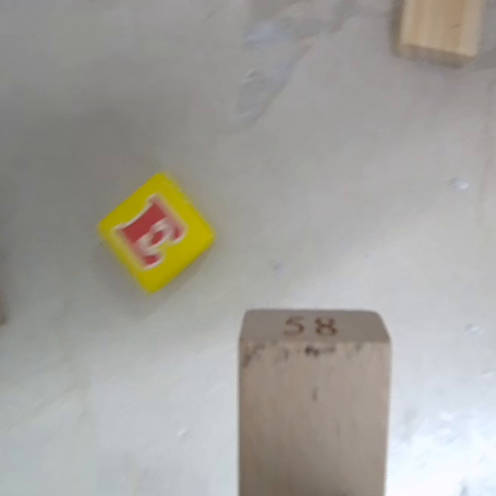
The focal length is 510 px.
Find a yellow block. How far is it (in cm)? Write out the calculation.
Position in the image: (154, 230)
Edges: (121, 262), (192, 203)
Apparent size = sqrt((192 - 121)**2 + (262 - 203)**2) = 92 px
Actual size ~ 3.0 cm
Distance = focal length * actual size / apparent size = 510 * 3.0 / 92 = 16.6 cm
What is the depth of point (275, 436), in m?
0.081
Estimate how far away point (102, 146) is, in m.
0.193
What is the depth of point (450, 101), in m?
0.206
